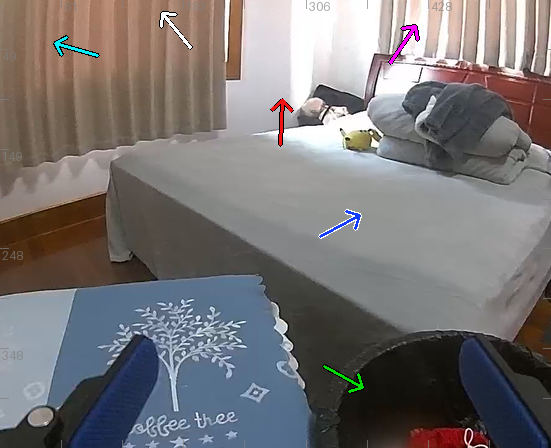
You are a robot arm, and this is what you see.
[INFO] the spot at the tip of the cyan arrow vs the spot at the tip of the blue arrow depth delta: 0.62 m
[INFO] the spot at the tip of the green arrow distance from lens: 0.41 m
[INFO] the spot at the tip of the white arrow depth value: 2.00 m
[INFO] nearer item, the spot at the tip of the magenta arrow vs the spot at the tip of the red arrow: the spot at the tip of the magenta arrow
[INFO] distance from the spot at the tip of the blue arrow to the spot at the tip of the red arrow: 2.20 m
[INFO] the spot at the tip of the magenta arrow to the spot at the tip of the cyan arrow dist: 2.42 m
